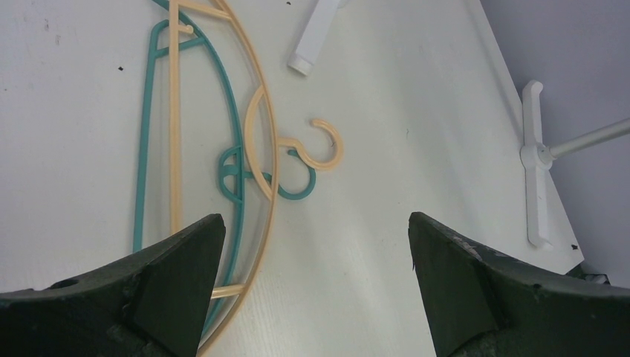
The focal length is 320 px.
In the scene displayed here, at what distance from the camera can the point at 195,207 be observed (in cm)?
31.3

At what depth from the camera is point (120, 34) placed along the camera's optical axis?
1.058ft

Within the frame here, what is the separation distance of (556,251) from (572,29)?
0.433m

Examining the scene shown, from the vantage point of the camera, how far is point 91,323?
2.43 inches

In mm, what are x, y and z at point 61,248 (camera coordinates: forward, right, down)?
(256, -209, 55)

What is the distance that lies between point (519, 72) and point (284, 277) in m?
0.705

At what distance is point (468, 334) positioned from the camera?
3.55 inches

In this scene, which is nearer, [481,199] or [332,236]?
[332,236]

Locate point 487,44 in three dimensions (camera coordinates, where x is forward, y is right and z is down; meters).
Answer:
(0.674, 0.355, -0.285)

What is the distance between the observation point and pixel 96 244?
267mm

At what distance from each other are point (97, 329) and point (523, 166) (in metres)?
0.703

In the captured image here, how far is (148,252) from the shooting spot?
0.319 ft

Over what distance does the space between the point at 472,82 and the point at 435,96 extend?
4.85 inches

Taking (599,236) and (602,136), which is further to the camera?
(599,236)

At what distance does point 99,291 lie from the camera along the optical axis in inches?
2.60

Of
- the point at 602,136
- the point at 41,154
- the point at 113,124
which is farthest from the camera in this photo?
the point at 602,136

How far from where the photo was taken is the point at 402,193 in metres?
0.445
